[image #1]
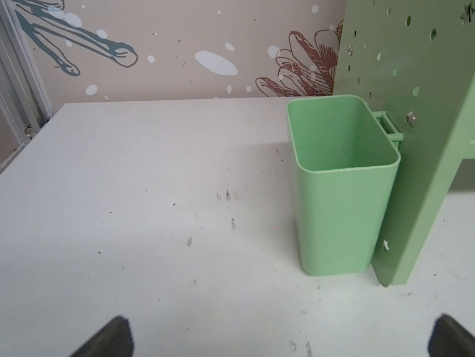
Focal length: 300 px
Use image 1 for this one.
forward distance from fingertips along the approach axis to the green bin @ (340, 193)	8.7 centimetres
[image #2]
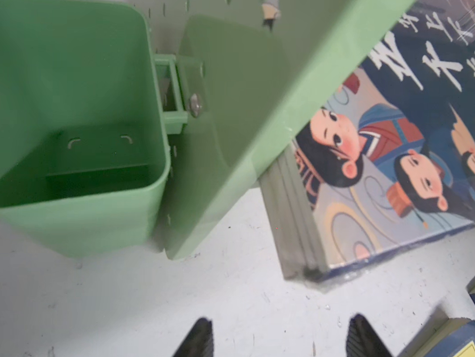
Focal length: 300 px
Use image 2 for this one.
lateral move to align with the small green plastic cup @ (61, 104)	12.8 centimetres to the left
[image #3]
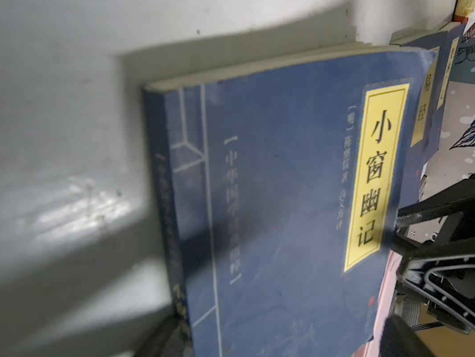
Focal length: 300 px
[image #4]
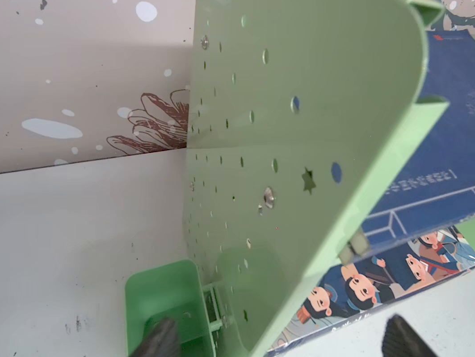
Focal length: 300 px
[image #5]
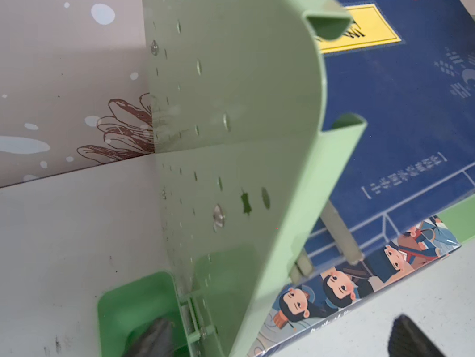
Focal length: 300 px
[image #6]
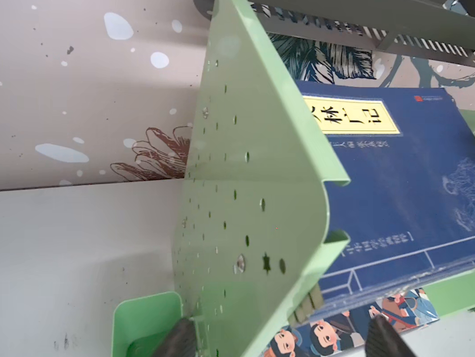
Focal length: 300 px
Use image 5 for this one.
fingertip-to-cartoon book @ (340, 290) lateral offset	5.1 centimetres to the right
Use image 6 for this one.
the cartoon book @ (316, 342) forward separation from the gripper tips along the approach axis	11.2 centimetres
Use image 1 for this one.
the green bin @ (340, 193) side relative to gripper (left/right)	right
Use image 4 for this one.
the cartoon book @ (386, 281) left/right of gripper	right
